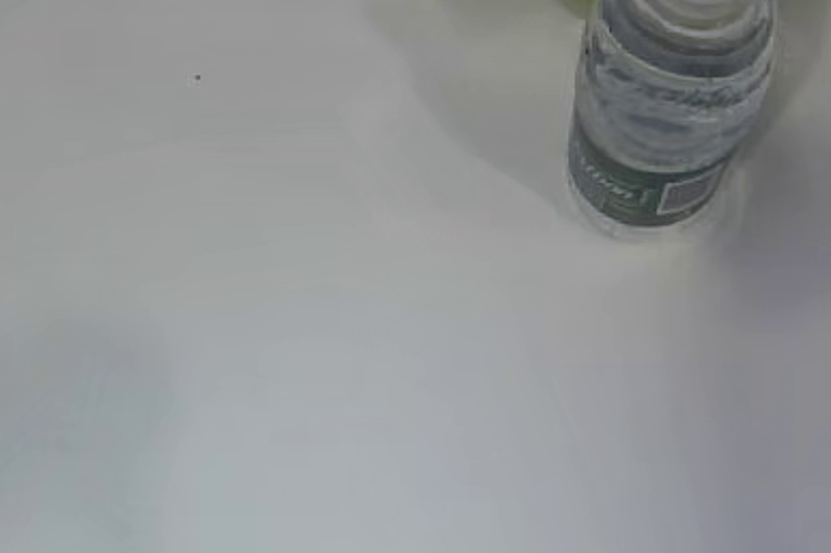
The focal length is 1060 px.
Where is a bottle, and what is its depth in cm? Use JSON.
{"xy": [674, 69], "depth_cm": 29.4}
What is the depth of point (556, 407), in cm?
41.9
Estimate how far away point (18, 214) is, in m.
0.443
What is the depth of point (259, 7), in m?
0.450
